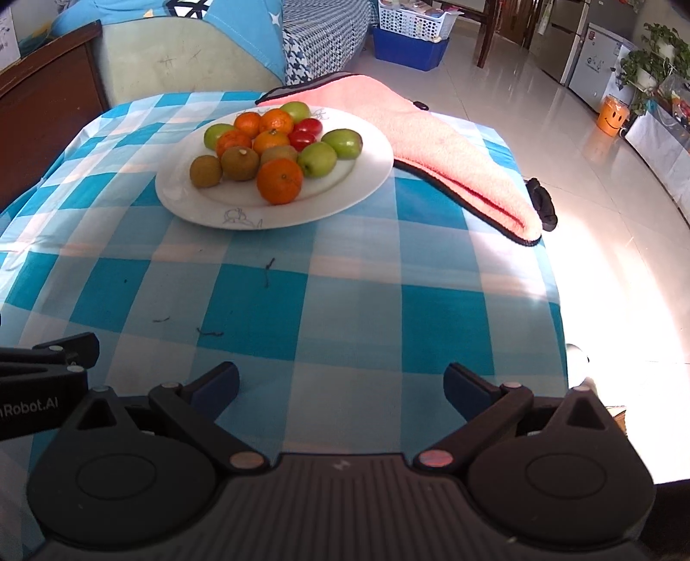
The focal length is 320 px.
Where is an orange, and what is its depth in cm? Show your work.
Pixel: (279, 180)
Edge pixels: (256, 185), (303, 178)
Apparent size = √((303 − 256)² + (185 − 178)²) = 48 px
True size ≈ 3.3 cm
Distance from the camera = focal length × true size ÷ apparent size = 320 × 3.3 ÷ 48 = 22.0 cm
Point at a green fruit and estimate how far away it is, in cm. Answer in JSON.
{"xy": [346, 141], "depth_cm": 24.0}
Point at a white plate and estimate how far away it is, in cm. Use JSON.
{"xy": [233, 205], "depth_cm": 21.7}
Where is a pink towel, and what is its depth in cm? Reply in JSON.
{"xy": [427, 146], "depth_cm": 24.7}
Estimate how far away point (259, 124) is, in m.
0.261
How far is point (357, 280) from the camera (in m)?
0.197
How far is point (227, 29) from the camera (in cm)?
29.9
